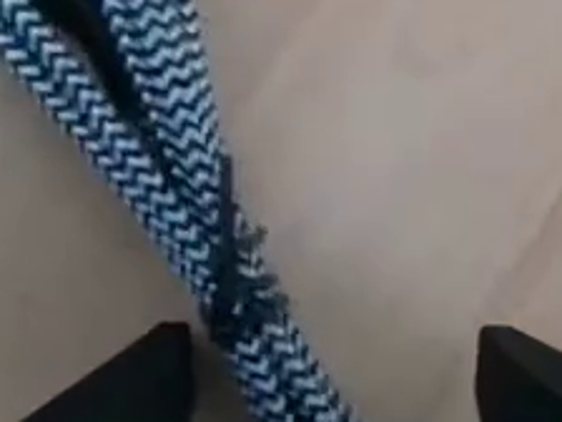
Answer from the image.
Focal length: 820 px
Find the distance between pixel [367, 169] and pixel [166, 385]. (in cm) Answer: That's roughly 4.4 centimetres.
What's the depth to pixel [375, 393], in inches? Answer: The depth is 4.4 inches.
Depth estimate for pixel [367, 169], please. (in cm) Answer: The depth is 11.5 centimetres.
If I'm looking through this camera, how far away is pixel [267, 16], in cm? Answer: It's roughly 11.4 centimetres from the lens.
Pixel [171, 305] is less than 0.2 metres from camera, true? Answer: yes
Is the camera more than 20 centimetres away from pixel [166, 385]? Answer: no
